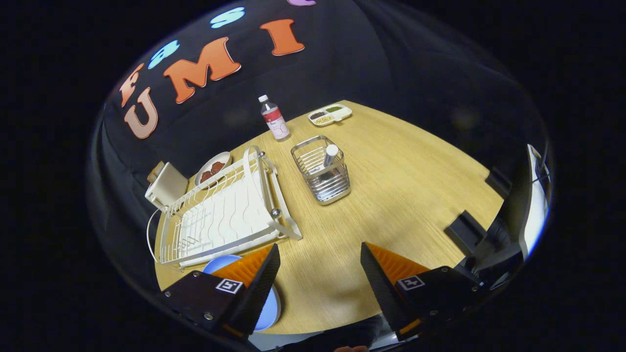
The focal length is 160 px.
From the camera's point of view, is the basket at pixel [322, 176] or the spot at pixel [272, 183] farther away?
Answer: the spot at pixel [272, 183]
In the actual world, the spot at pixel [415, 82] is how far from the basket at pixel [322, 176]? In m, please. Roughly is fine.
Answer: 0.79 meters
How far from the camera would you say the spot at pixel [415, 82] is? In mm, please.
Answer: 517 millimeters
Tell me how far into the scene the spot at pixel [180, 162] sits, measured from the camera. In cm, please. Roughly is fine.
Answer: 62 centimeters
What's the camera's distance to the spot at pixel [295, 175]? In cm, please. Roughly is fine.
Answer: 38 centimeters
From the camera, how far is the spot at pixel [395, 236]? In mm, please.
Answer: 201 millimeters
